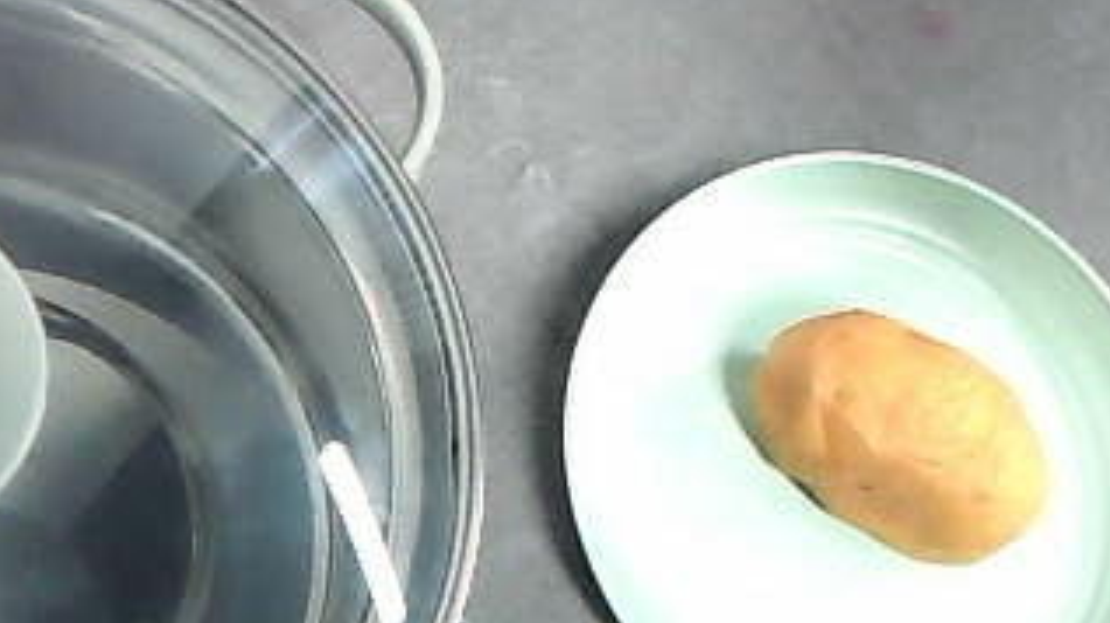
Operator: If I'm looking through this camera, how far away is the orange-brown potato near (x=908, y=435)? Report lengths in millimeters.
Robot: 460
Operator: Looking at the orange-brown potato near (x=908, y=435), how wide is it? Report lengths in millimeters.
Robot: 61
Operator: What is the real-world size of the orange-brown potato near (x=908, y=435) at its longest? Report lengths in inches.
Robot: 3.7
